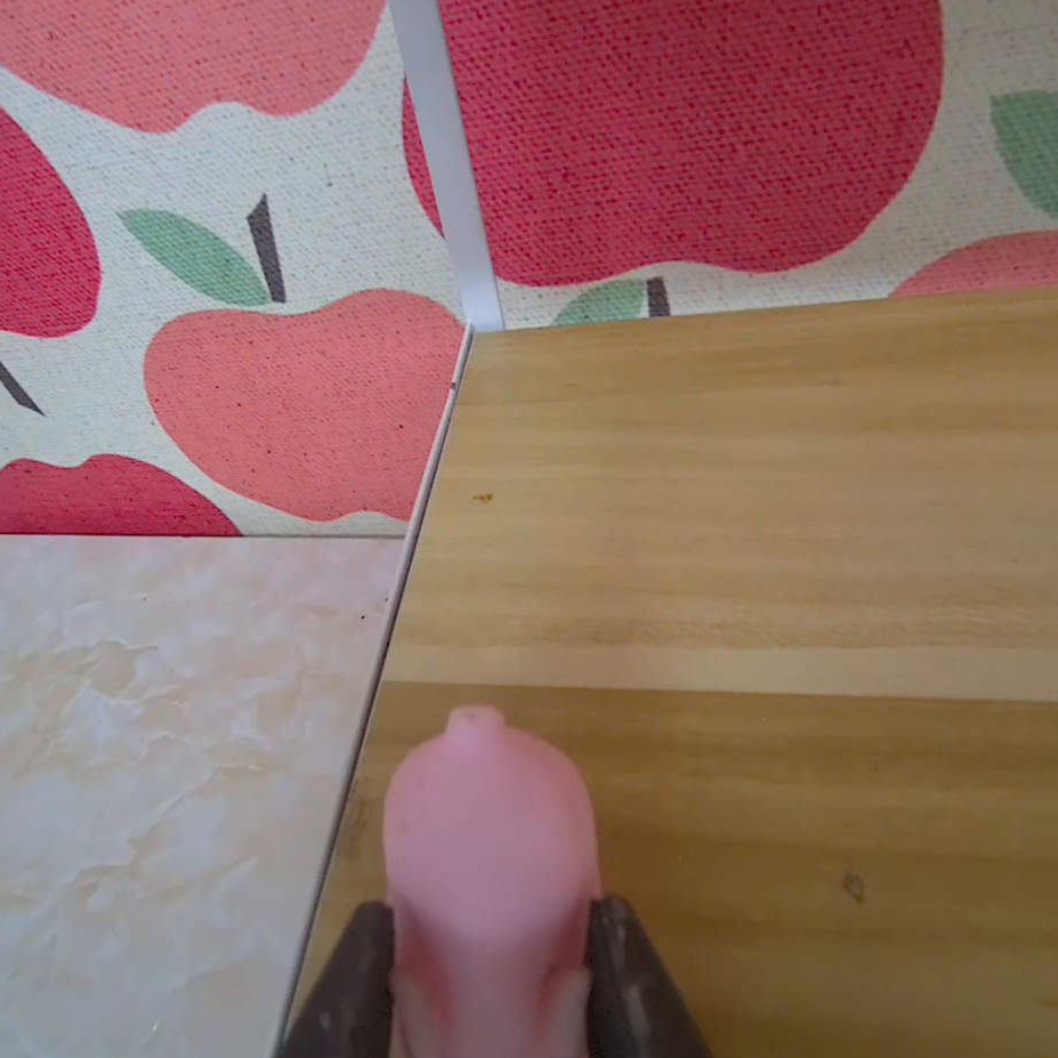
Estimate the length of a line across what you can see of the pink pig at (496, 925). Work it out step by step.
Real span ~ 2.1 cm
Opposite edges: (395, 932), (585, 919)
Apparent span = sqrt((585 - 395)**2 + (932 - 919)**2) = 190 px
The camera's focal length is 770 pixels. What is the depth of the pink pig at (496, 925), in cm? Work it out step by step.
Depth = focal length * real span / apparent span = 770 * 2.1 / 190 = 8.5 cm
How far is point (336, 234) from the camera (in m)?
0.325
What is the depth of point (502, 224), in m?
0.312
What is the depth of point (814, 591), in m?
0.150
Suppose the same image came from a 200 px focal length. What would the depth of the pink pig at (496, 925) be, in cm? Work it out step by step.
Depth = focal length * real span / apparent span = 200 * 2.1 / 190 = 2.2 cm
